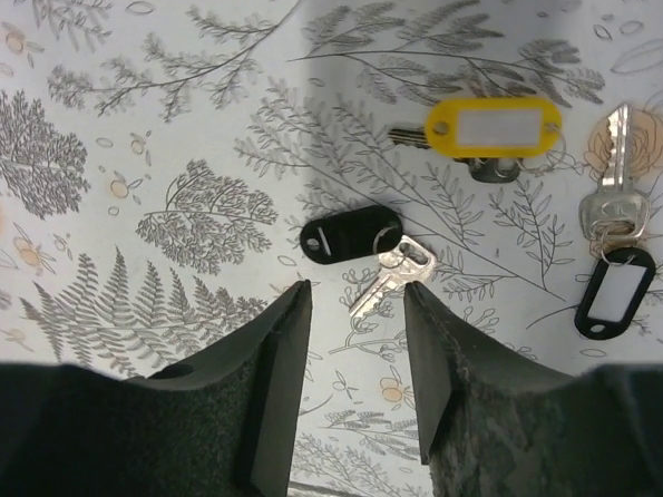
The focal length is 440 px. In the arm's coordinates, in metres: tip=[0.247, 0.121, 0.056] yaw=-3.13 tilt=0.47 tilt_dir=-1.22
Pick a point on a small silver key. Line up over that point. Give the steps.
Small silver key: at (409, 262)
Going straight down, the gripper lands at: (377, 234)
Error right in the picture ≈ 0.015 m
Error up in the picture ≈ -0.015 m
Picture right, in the arm's axes = (cos(yaw), sin(yaw)) = (cos(-3.13), sin(-3.13)) = (-1.000, -0.012)
Picture up, in the arm's axes = (-sin(yaw), cos(yaw)) = (0.012, -1.000)
Move = error right × picture right + error up × picture up = 0.015 × (-1.000, -0.012) + (-0.015) × (0.012, -1.000) = (-0.015, 0.015) m
Goal = tip + move = (0.247, 0.121) + (-0.015, 0.015) = (0.232, 0.136) m
Length of the move = √((-0.015)² + 0.015²) = 0.021 m
Lined up before moving (within 0.02 m)? 0.021 ≥ 0.02, so no
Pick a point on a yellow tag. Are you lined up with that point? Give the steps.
Yellow tag: at (474, 128)
Going straight down, the gripper lands at: (377, 234)
Error right in the picture ≈ 0.037 m
Error up in the picture ≈ 0.047 m
Picture right, in the arm's axes = (cos(yaw), sin(yaw)) = (cos(-3.13), sin(-3.13)) = (-1.000, -0.012)
Picture up, in the arm's axes = (-sin(yaw), cos(yaw)) = (0.012, -1.000)
Move = error right × picture right + error up × picture up = 0.037 × (-1.000, -0.012) + 0.047 × (0.012, -1.000) = (-0.036, -0.047) m
Goal = tip + move = (0.247, 0.121) + (-0.036, -0.047) = (0.211, 0.074) m
Length of the move = √((-0.036)² + (-0.047)²) = 0.059 m
Lined up (within 0.02 m)? 0.059 ≥ 0.02, so no
